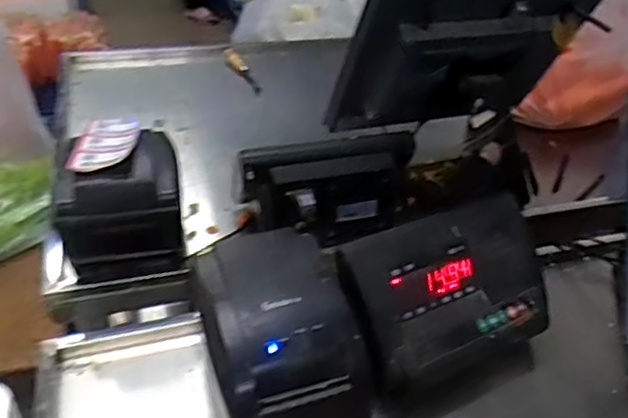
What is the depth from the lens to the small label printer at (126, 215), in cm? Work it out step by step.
Edge pixels: (141, 129), (141, 275)
True size across the line of sight ≈ 19.6 cm
Size in the image = 275 - 129 = 146 px
Focal length ≈ 630 px
Distance from the camera = focal length * true size / size in the image = 630 * 19.6 / 146 = 84.6 cm
